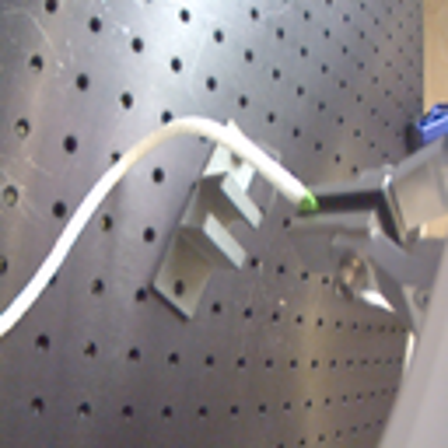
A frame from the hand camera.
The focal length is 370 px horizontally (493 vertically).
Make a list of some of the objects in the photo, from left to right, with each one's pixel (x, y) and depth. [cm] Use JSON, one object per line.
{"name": "metal bracket", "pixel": [201, 243], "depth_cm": 19.3}
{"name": "blue plastic object", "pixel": [435, 124], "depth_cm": 34.8}

